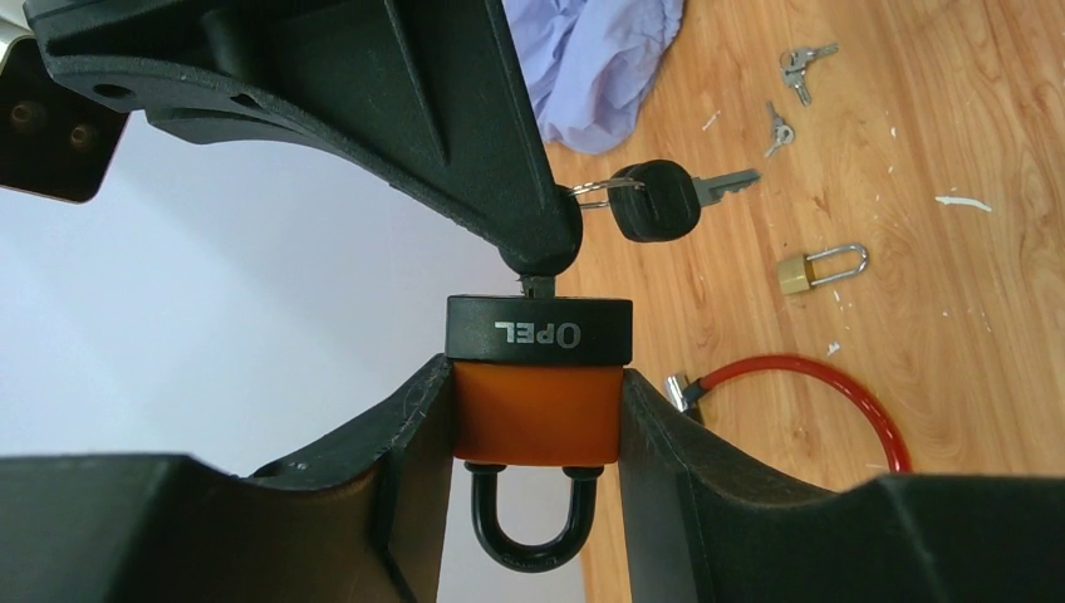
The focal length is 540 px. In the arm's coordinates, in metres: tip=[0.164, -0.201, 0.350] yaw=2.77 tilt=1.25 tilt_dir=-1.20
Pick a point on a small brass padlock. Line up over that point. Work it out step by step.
Small brass padlock: pixel (796, 277)
Spot straight below the gripper: right of the picture
Gap right in the picture ≈ -0.179 m
Gap up in the picture ≈ 0.018 m
Picture right, in the arm's axes = (cos(yaw), sin(yaw)) = (cos(2.77), sin(2.77)) = (-0.932, 0.363)
Picture up, in the arm's axes = (-sin(yaw), cos(yaw)) = (-0.363, -0.932)
Move = gap right × picture right + gap up × picture up = -0.179 × (-0.932, 0.363) + 0.018 × (-0.363, -0.932) = (0.160, -0.082) m
New position = tip + move = (0.164, -0.201) + (0.160, -0.082) = (0.324, -0.283) m
Length of the move = √(0.160² + (-0.082)²) = 0.180 m
Lined up to begin with (within 0.02 m)? 0.180 ≥ 0.02, so no
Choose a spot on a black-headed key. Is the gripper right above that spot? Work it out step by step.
Black-headed key: pixel (656, 210)
Spot straight below the gripper: right of the picture
Gap right in the picture ≈ 0.014 m (as if seen from straight overhead; perspective puts the point's pixel left of the landing spot)
Gap up in the picture ≈ 0.045 m
Picture right, in the arm's axes = (cos(yaw), sin(yaw)) = (cos(2.77), sin(2.77)) = (-0.932, 0.363)
Picture up, in the arm's axes = (-sin(yaw), cos(yaw)) = (-0.363, -0.932)
Move = gap right × picture right + gap up × picture up = 0.014 × (-0.932, 0.363) + 0.045 × (-0.363, -0.932) = (-0.029, -0.037) m
New position = tip + move = (0.164, -0.201) + (-0.029, -0.037) = (0.135, -0.238) m
Length of the move = √((-0.029)² + (-0.037)²) = 0.047 m
Lined up (within 0.02 m)? 0.047 ≥ 0.02, so no
